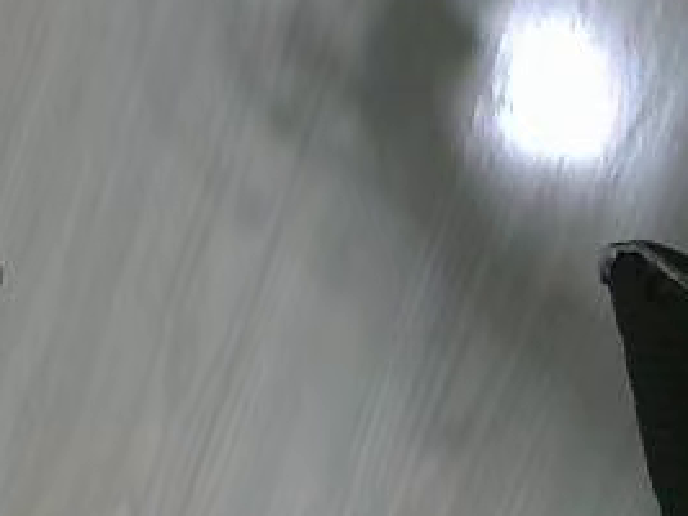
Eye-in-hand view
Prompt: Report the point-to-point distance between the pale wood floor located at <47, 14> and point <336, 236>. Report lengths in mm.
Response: ~187 mm

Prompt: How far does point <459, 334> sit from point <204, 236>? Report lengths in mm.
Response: ~136 mm

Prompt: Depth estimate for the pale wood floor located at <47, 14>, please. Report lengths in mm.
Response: ~519 mm

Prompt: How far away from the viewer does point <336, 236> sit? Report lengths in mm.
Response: ~529 mm

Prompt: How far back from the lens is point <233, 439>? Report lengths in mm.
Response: ~557 mm

